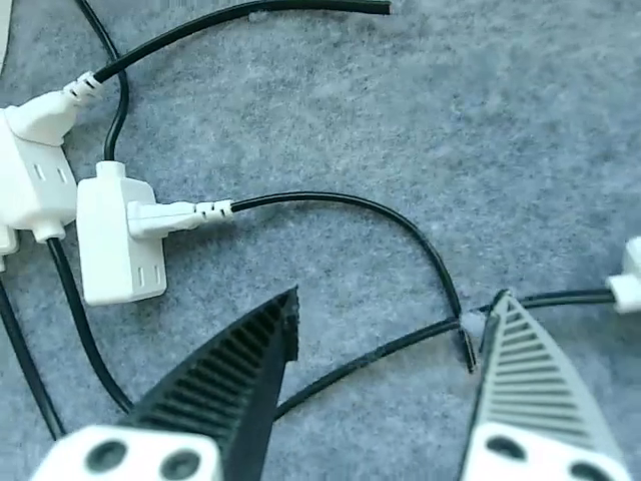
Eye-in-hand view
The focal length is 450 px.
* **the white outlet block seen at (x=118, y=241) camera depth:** 173 mm.
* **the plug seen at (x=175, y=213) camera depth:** 175 mm.
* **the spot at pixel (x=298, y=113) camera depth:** 185 mm.
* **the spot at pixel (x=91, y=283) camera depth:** 175 mm.
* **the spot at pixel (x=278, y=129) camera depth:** 187 mm.
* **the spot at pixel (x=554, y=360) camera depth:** 97 mm.
